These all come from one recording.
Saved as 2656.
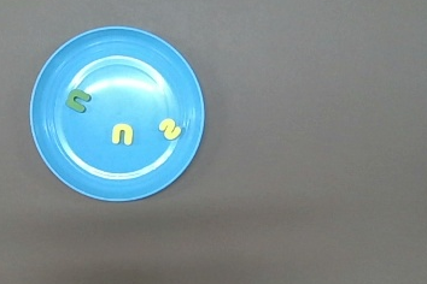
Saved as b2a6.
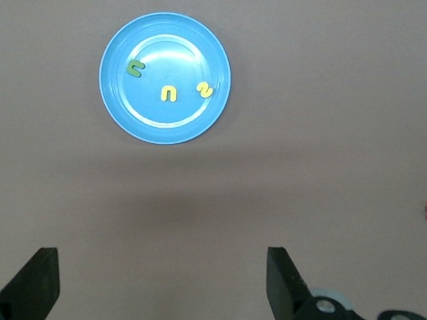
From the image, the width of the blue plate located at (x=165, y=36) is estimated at 200 mm.
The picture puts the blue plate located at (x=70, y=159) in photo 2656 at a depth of 550 mm.
